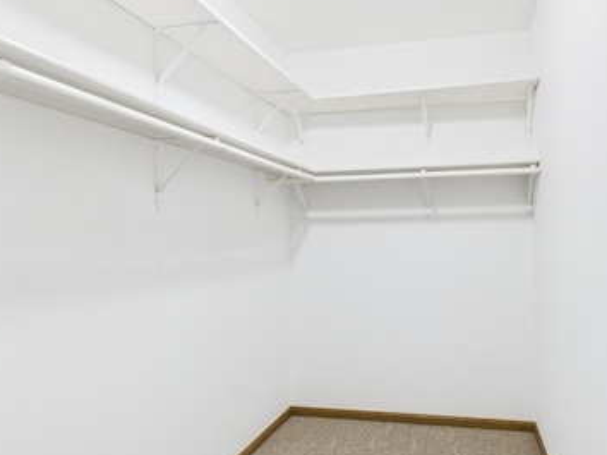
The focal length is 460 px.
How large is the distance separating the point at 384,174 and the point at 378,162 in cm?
34

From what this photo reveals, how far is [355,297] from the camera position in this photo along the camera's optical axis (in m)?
3.14

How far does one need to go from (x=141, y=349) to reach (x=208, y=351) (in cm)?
46

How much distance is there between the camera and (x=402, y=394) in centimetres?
303

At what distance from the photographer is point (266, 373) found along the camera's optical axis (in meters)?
2.98

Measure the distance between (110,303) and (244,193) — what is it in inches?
40.7

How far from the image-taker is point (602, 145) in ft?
3.77

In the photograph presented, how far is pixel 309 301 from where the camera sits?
327 centimetres

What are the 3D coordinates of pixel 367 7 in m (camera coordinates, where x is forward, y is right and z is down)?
(2.52, 0.38, -1.25)

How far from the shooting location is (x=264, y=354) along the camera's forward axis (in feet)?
9.69

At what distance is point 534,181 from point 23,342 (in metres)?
2.49

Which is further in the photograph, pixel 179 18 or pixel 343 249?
pixel 343 249

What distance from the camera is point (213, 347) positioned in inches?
95.0

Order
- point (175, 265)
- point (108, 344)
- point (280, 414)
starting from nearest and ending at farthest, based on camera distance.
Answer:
point (108, 344) < point (175, 265) < point (280, 414)

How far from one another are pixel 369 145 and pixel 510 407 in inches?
76.3

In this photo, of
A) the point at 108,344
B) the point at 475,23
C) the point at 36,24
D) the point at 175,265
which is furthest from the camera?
the point at 475,23

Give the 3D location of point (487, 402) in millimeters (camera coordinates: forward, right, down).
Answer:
(2819, 1191, 1118)

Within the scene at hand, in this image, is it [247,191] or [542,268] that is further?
[247,191]

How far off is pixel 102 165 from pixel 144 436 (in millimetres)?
1063

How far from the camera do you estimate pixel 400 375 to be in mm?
3035

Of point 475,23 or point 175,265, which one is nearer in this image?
point 175,265

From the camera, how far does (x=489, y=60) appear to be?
276cm

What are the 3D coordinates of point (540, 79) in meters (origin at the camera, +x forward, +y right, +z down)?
(2.21, 1.26, -0.78)
